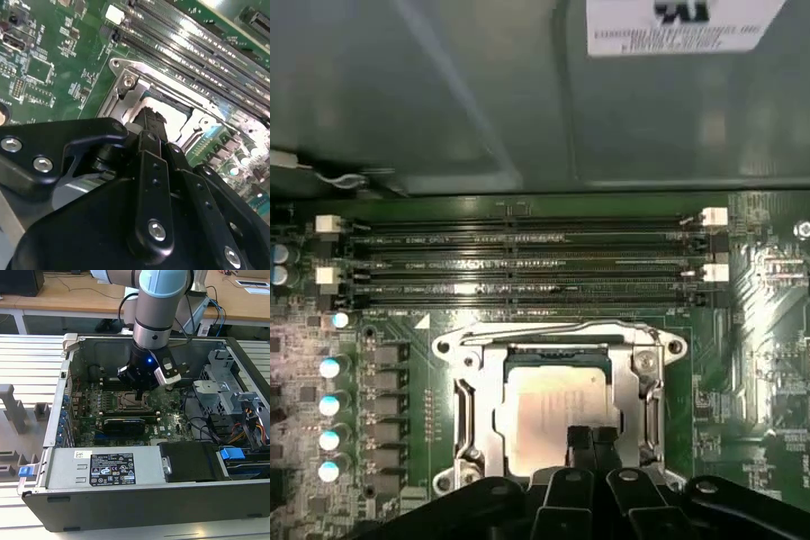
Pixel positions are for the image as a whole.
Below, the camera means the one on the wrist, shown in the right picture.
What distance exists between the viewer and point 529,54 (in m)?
0.082

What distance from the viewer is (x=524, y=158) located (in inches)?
5.72

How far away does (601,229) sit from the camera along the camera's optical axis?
7.05 inches

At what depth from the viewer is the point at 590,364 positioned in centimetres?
17.3

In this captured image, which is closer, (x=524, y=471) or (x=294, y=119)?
(x=294, y=119)

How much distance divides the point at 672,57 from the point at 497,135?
0.058m

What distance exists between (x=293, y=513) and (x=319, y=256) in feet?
0.356

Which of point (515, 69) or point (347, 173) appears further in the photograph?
point (347, 173)

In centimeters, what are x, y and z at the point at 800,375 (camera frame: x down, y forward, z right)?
(4.2, 17.0, 10.3)

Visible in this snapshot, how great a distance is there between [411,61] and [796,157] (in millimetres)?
119

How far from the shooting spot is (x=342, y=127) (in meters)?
0.124

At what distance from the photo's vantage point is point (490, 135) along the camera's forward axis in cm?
12.7

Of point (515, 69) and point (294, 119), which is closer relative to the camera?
point (515, 69)

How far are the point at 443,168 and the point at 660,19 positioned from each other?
0.360 ft

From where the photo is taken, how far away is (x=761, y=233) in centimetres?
17.4

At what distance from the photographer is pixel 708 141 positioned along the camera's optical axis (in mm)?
126

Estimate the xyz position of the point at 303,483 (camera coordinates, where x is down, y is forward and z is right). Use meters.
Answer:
(0.089, 0.189, -0.099)
